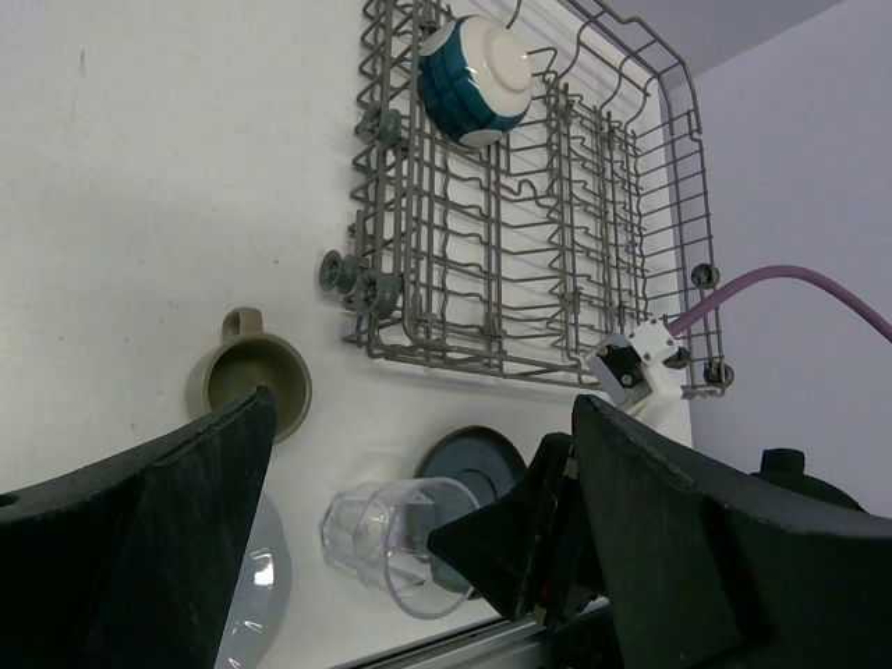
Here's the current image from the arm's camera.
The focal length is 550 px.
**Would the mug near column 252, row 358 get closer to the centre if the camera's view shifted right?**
no

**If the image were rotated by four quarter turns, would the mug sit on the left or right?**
left

